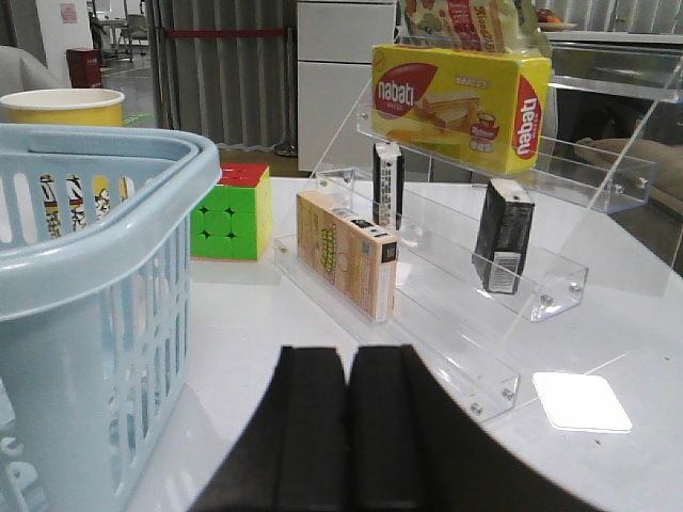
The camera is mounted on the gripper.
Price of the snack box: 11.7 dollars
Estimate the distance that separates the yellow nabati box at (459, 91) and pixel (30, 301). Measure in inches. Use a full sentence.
The direct distance between the yellow nabati box at (459, 91) and pixel (30, 301) works out to 14.7 inches.
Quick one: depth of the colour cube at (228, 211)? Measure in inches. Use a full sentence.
The camera sees the colour cube at (228, 211) at a depth of 22.9 inches.
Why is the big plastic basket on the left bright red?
It isn't red; it's light blue.
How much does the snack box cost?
The snack box costs 11.7 dollars.
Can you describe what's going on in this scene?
A dark gripper reaches over a white table with a clear tiered display stand carrying several small boxes and a larger packaged snack. A light blue plastic basket stands on the left, with a colourful puzzle cube nearby. Curtains and white cabinets are visible in the background.
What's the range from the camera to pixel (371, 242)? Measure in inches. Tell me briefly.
Pixel (371, 242) lies at roughly 17.9 inches from the camera.
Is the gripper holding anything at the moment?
No, the dark gripper at the bottom of the view doesn't appear to be holding anything.
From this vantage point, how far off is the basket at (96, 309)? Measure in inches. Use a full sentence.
The camera is separated from the basket at (96, 309) by 8.6 inches.
